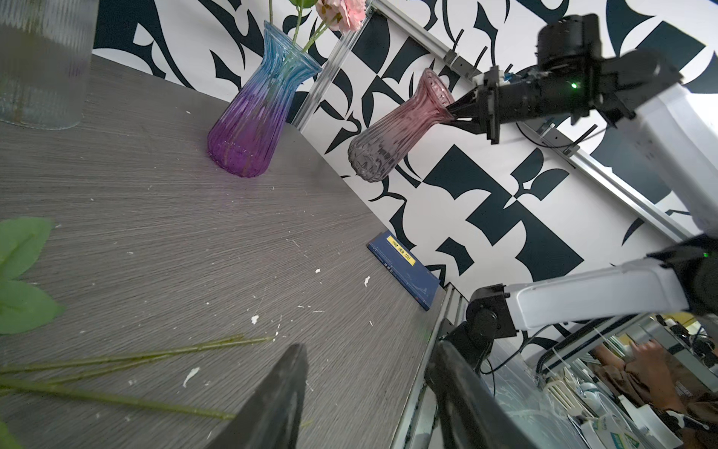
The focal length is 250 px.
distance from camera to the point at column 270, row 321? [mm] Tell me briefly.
From the lens, the point at column 270, row 321 is about 296 millimetres away.
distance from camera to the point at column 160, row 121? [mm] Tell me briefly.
From the lens, the point at column 160, row 121 is about 424 millimetres away.
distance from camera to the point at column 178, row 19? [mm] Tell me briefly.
From the lens, the point at column 178, row 19 is about 506 millimetres away.
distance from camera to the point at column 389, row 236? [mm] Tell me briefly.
From the lens, the point at column 389, row 236 is about 676 millimetres away.
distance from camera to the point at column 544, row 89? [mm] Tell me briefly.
From the lens, the point at column 544, row 89 is about 347 millimetres away.
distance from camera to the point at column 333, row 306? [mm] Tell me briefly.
From the lens, the point at column 333, row 306 is about 378 millimetres away.
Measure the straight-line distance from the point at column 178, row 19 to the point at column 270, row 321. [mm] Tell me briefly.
Straight-line distance, the point at column 178, row 19 to the point at column 270, row 321: 594 millimetres.
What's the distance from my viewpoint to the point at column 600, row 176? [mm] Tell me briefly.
Looking through the camera, the point at column 600, row 176 is about 562 millimetres away.
